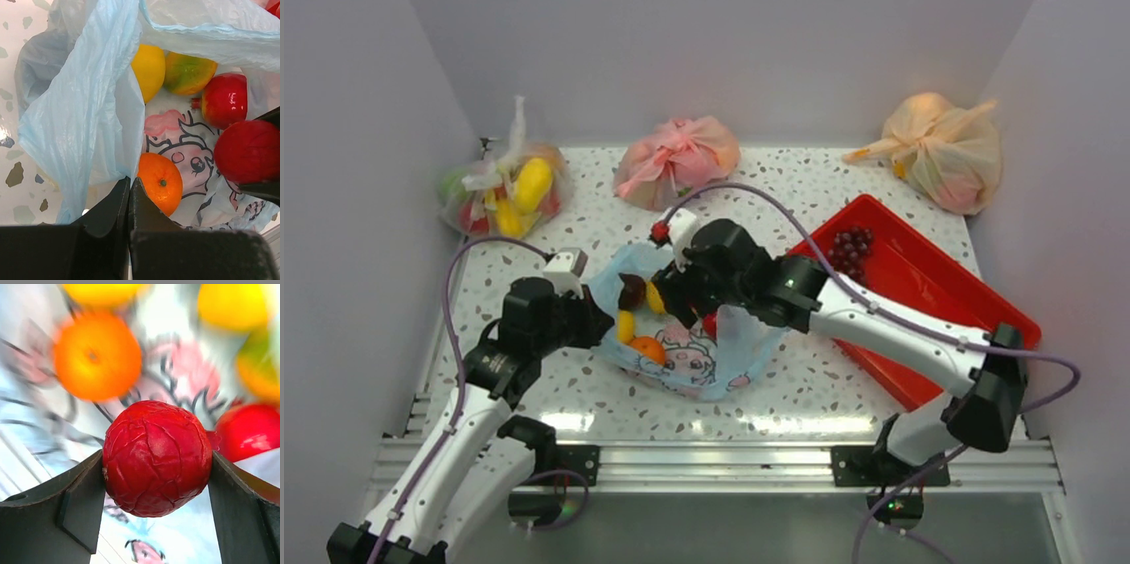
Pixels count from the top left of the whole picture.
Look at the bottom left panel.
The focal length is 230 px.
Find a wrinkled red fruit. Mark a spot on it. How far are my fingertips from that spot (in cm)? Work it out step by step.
Where the fingertips would meet: pixel (157, 455), depth: about 14.9 cm
Wrinkled red fruit: pixel (156, 457), depth: about 10.9 cm
Ahead = object depth - fingertip depth = 10.9 - 14.9 = -4.0 cm
Right of the fingertips: about 0.0 cm
Down from the fingertips: about -0.4 cm
Distance = sqrt(ahead^2 + right^2 + down^2) = sqrt((-4.0)^2 + 0.0^2 + (-0.4)^2) = 4.0 cm
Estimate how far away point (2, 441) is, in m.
0.268
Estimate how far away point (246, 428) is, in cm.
18.4
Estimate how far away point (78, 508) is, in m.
0.091
